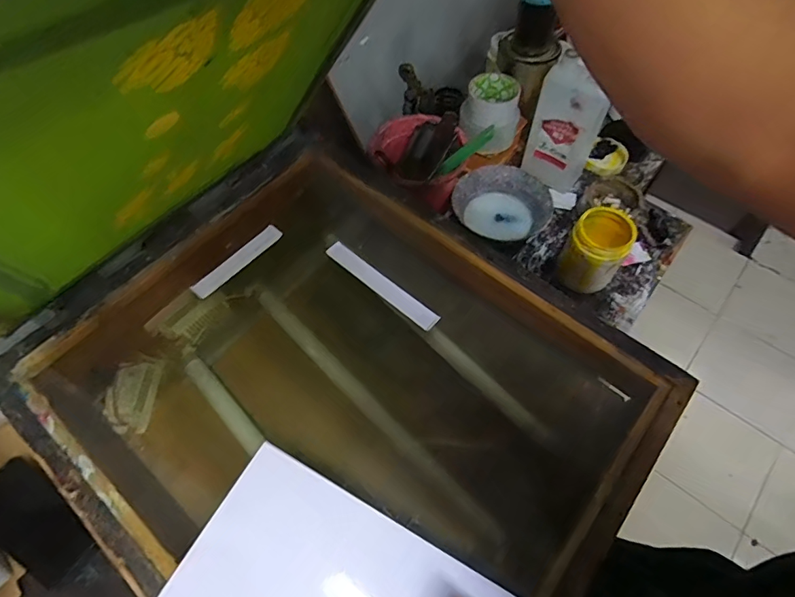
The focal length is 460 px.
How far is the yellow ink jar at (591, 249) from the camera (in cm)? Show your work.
Edges: (621, 209), (568, 289)
True size ≈ 14.1 cm
Size in the image = √((621 - 568)² + (289 - 209)²) = 96 px
Distance = focal length × true size / size in the image = 460 × 14.1 / 96 = 67.6 cm
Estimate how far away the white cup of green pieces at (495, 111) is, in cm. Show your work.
Edges: (489, 72), (489, 155)
True size ≈ 14.1 cm
Size in the image = 155 - 72 = 83 px
Distance = focal length × true size / size in the image = 460 × 14.1 / 83 = 78.1 cm
